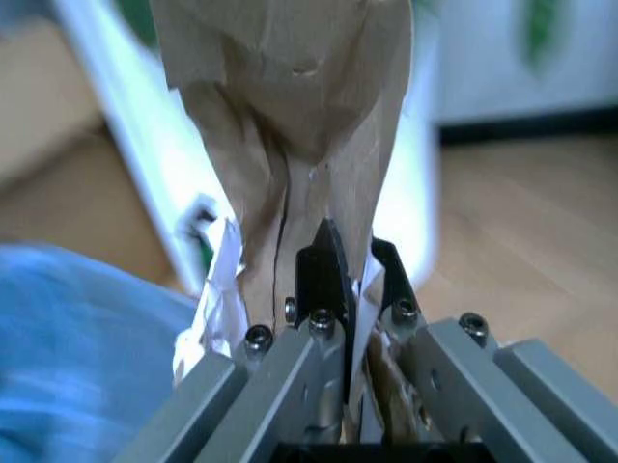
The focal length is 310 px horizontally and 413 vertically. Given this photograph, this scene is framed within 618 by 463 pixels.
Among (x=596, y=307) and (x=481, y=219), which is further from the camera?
(x=481, y=219)

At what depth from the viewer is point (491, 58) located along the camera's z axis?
0.821 m

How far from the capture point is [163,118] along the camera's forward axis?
69.6cm

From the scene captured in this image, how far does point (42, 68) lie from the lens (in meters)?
0.645

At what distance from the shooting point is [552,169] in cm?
77.7

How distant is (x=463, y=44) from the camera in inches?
32.78

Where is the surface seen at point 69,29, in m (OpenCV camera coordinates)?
(-0.492, -0.323, 0.646)

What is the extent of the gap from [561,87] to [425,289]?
0.550 metres

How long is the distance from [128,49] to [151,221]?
1.202 feet

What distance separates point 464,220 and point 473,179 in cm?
13.6

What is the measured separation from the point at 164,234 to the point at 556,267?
2.879 feet

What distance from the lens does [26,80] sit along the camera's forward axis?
625 mm

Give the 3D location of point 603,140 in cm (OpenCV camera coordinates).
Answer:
(74.6, -18.1, 78.1)

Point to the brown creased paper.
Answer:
[291,106]

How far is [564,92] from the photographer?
2.580 feet

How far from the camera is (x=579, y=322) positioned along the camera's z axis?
52.9 cm

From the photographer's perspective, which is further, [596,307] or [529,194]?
[529,194]
